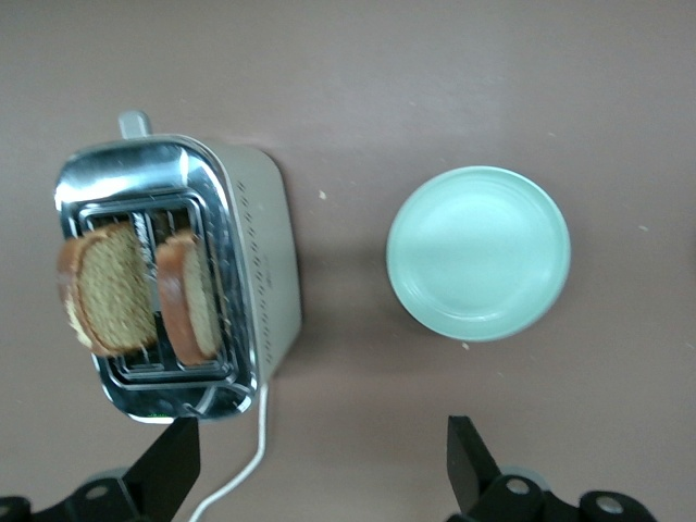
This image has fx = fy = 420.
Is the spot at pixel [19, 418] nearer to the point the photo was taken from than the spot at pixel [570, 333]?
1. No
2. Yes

1. No

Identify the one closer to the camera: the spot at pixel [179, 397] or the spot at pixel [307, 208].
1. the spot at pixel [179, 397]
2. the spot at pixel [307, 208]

1. the spot at pixel [179, 397]

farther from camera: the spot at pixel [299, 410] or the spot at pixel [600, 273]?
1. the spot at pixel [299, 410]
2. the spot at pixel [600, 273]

1. the spot at pixel [299, 410]

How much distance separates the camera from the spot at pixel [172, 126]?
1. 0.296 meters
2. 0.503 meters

2. 0.503 meters

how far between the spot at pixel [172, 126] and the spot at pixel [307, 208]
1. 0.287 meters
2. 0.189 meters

2. 0.189 meters

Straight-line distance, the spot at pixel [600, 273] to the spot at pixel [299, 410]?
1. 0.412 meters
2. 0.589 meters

1. 0.412 meters

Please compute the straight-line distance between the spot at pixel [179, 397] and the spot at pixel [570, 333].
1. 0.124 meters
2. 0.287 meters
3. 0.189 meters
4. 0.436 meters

4. 0.436 meters

